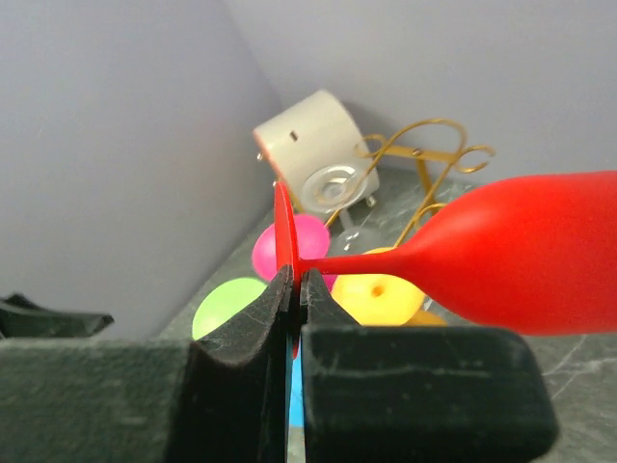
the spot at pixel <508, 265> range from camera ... 15.5 centimetres
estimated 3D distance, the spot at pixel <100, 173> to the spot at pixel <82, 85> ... 15.9 centimetres
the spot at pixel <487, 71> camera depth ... 56.8 centimetres
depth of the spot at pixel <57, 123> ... 65.7 centimetres
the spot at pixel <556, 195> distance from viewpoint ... 16.1 centimetres
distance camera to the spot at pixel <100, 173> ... 72.4 centimetres
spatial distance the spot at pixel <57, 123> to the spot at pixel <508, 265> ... 75.8 centimetres
